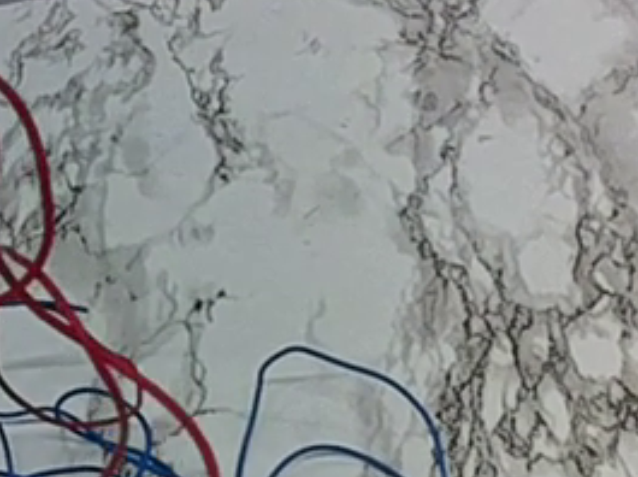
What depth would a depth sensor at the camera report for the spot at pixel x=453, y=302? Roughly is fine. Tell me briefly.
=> Maybe 13 in.
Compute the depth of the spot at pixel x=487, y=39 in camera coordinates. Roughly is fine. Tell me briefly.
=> 17 in.
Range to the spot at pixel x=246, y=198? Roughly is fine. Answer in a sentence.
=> It's roughly 14 in from the lens.
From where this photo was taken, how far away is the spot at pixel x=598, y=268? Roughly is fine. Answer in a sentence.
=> It's 13 in away.
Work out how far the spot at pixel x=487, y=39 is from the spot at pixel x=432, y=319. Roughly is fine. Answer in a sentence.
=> They're about 7 in apart.
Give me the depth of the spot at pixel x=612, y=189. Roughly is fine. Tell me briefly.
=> Estimated at 14 in.
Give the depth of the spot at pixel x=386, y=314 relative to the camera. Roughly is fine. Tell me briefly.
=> Roughly 12 in.
